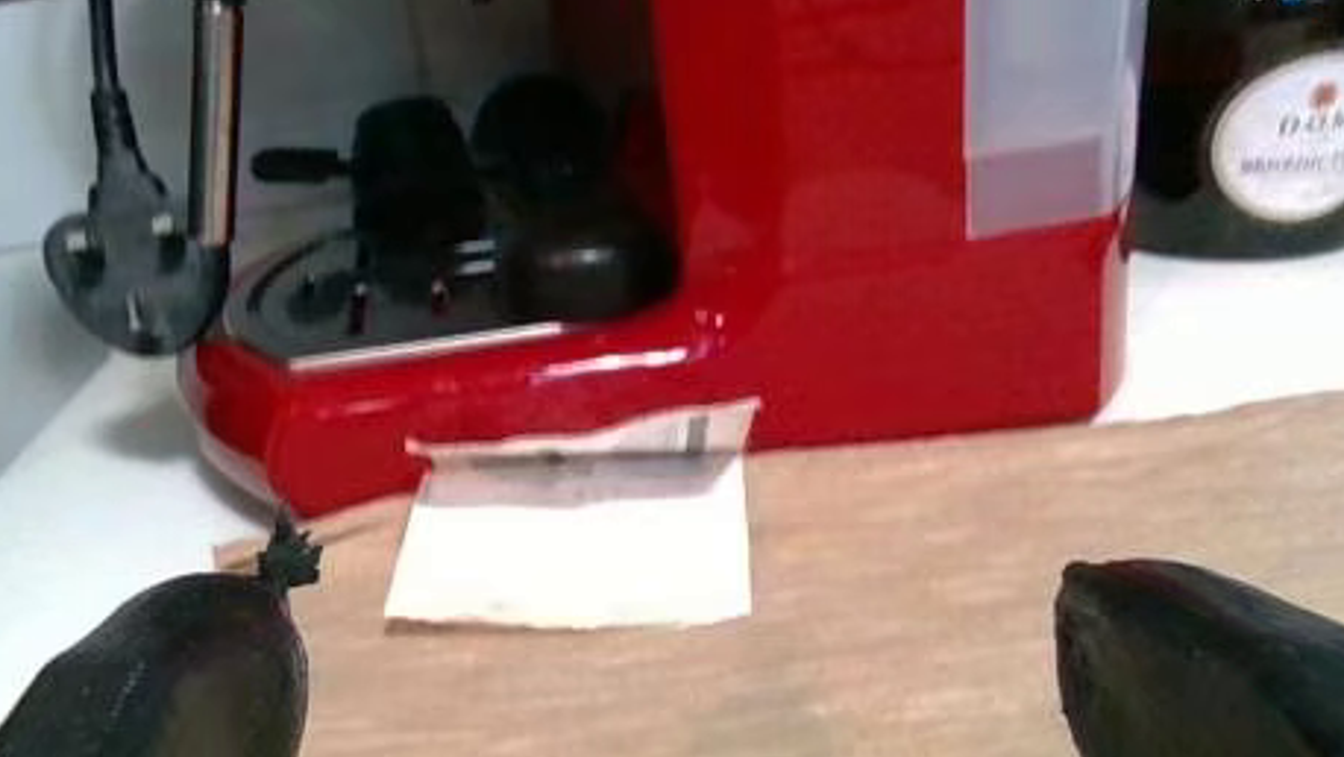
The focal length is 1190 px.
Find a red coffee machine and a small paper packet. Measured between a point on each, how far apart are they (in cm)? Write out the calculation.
Red coffee machine: at (808, 95), depth ~ 26.9 cm
Small paper packet: at (576, 553), depth ~ 26.3 cm
Offset in the image plane ~ 11.7 cm
Depth offset = 26.9 - 26.3 = 0.6 cm
Distance = sqrt(offset in the image plane**2 + depth offset**2) = sqrt(11.7**2 + 0.6**2) = 11.7 cm
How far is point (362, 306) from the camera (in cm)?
34.9
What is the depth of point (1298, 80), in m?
0.384
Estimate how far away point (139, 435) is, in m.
0.394
